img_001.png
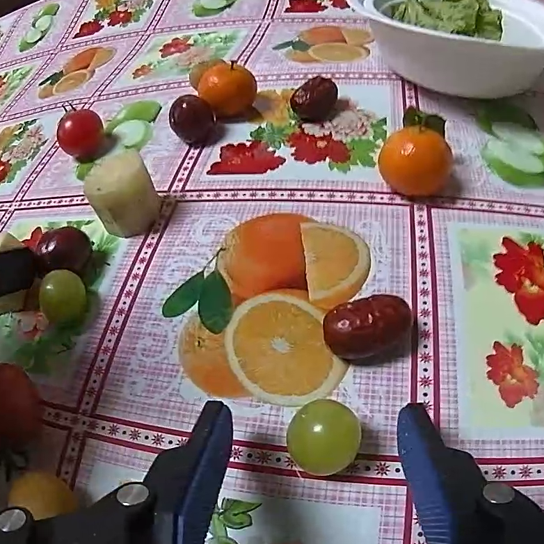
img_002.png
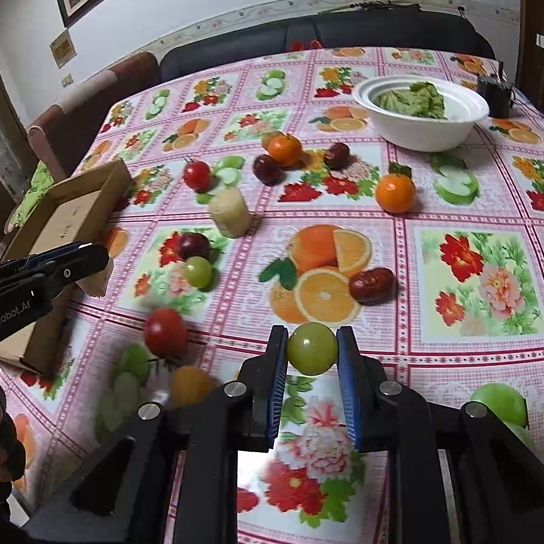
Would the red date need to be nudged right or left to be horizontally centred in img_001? left
